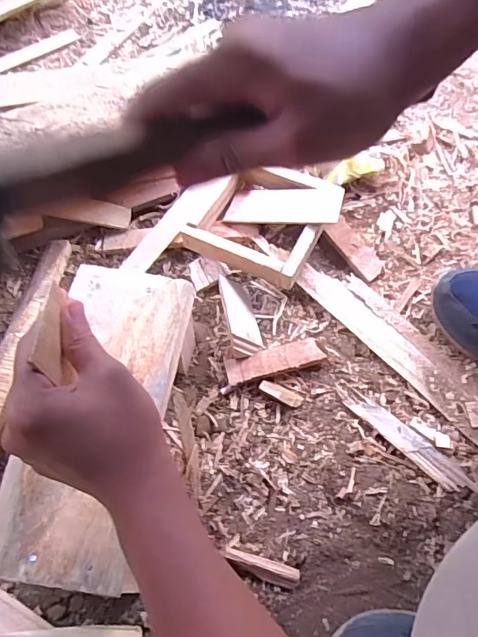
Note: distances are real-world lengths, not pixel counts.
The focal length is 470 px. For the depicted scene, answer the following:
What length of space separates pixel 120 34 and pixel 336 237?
50.5 centimetres

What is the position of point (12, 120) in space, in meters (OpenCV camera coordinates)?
(-0.270, -0.236, 0.566)

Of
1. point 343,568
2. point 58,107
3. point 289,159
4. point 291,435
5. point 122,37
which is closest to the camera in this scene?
point 289,159

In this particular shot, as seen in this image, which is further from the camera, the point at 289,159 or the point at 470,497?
the point at 470,497

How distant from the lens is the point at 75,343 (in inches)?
11.68

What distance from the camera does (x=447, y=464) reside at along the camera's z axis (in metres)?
0.49

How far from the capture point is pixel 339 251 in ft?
1.99

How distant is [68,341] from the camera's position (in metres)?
0.30

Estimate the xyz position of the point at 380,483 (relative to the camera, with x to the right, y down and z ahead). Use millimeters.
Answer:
(146, 170, 489)

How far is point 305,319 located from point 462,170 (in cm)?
31.4

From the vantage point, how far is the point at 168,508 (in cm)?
25.9

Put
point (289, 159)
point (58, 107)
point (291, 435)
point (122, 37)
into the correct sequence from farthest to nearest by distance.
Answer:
point (122, 37) → point (58, 107) → point (291, 435) → point (289, 159)

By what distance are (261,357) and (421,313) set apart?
0.20 meters

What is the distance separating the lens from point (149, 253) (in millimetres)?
592

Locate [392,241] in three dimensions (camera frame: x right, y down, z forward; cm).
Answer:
(19.7, -9.9, 61.0)

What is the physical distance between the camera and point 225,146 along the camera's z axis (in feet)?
0.74

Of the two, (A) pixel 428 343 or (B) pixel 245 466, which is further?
(A) pixel 428 343

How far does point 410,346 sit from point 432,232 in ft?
0.55

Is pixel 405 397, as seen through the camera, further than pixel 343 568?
Yes

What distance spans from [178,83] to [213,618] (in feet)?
0.82

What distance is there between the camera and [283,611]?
0.44 m

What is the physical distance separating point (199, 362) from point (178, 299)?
126 millimetres

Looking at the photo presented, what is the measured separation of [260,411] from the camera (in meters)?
0.52
